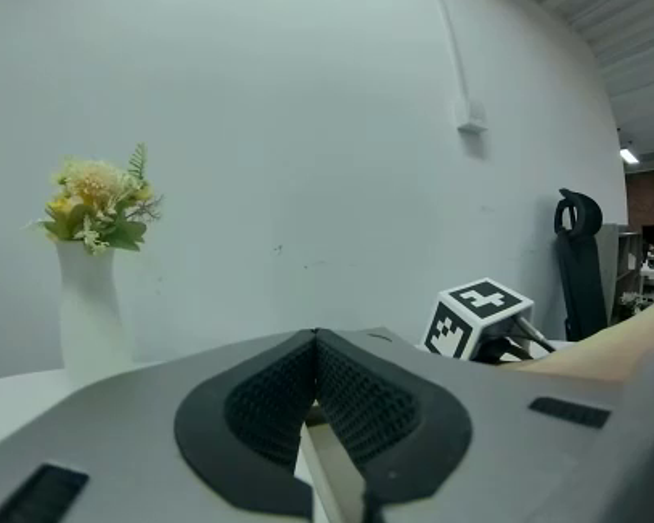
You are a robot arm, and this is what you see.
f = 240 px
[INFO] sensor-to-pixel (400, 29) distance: 48.2 centimeters
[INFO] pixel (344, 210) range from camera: 51.2 centimeters
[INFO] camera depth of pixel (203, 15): 34.7 centimeters
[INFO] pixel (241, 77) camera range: 40.7 centimeters
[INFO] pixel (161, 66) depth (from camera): 35.2 centimeters
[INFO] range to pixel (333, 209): 50.5 centimeters
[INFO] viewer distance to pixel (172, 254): 43.1 centimeters
